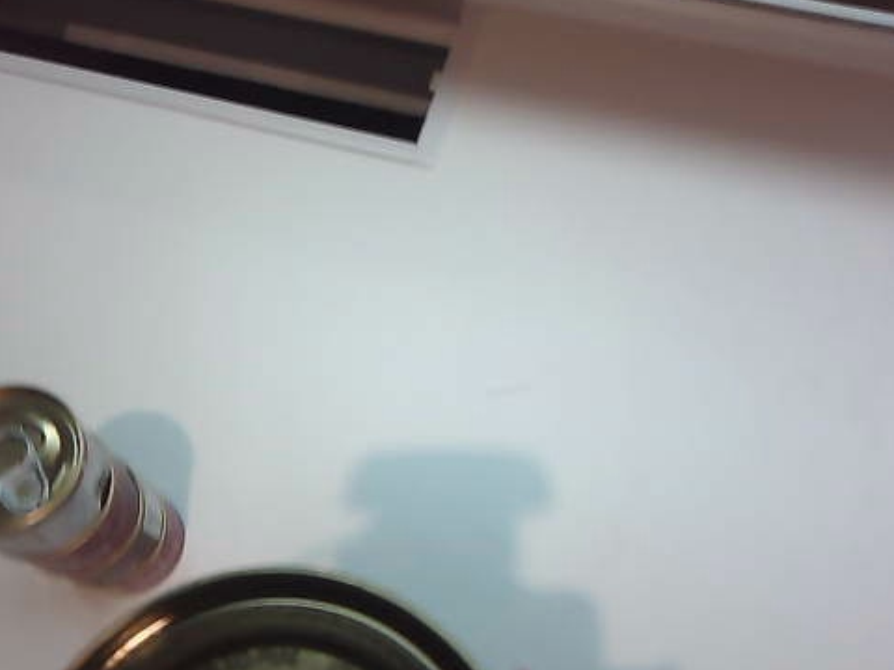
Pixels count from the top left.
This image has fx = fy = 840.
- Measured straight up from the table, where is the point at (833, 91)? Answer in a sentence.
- Its height is 0.0 centimeters.
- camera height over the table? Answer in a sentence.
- It's 41.0 centimeters up.
